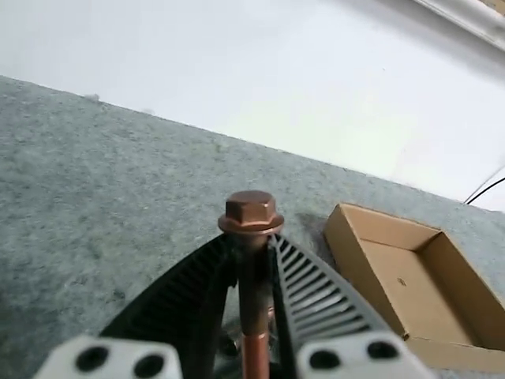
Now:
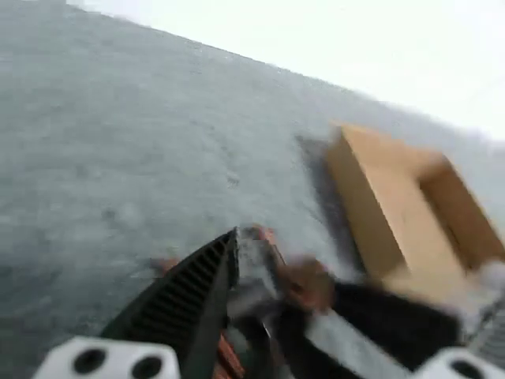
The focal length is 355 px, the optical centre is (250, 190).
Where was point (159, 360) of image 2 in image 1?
on the gripper
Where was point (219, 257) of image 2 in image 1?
on the gripper
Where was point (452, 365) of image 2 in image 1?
on the gripper
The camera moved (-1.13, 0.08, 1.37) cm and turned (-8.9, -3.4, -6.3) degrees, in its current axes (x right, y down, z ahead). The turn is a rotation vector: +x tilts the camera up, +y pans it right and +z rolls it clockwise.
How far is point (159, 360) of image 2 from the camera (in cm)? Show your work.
In image 1: it moves with the camera, so can't triangulate
Estimated depth ≈ 7.2 cm
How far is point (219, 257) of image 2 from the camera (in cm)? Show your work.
In image 1: it moves with the camera, so can't triangulate
Estimated depth ≈ 12.0 cm
